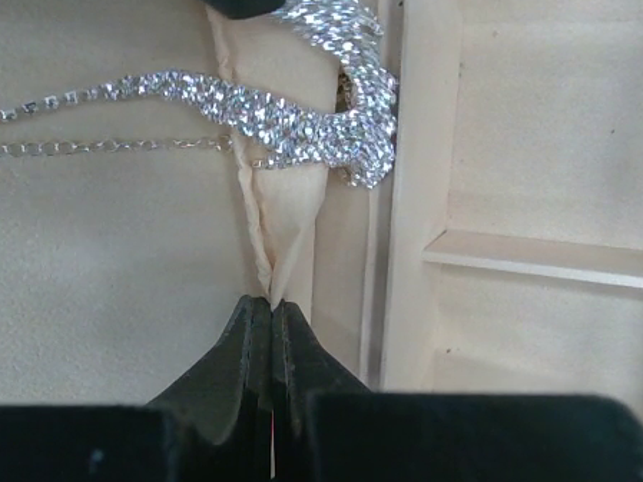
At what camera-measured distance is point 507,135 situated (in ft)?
0.614

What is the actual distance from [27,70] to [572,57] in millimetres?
151

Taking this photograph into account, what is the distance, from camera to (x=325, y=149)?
0.134m

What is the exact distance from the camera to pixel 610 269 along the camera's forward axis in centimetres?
15.9

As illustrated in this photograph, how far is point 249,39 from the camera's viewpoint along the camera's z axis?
0.126 metres

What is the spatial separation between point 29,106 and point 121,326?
59 mm

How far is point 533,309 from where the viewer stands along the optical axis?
19.4 centimetres

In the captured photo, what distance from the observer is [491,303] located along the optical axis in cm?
20.0

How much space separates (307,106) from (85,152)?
0.051 metres

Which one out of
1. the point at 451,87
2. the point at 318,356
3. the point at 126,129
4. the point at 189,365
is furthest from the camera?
the point at 451,87

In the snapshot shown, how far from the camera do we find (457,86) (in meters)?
0.190

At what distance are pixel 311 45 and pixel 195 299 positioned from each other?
75mm

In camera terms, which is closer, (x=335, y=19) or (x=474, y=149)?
(x=335, y=19)

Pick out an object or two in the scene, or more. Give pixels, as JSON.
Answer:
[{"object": "sparkling silver chain necklace", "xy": [254, 110]}]

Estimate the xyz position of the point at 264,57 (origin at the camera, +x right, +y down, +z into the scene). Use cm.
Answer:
(-1.3, -4.2, 12.7)

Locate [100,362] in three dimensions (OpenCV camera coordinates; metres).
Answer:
(-0.057, 0.031, 0.140)

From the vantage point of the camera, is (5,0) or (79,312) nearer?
(5,0)

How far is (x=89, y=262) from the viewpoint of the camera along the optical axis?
0.429ft
